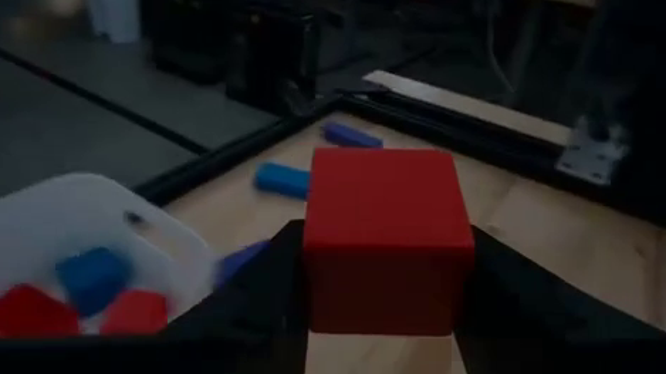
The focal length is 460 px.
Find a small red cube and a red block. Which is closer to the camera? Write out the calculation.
Small red cube: at (137, 312), depth ≈ 27.3 cm
Red block: at (386, 231), depth ≈ 8.6 cm
Comparison: 8.6 < 27.3
Answer: red block
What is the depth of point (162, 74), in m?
2.882
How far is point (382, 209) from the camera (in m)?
0.090
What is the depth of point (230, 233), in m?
0.395
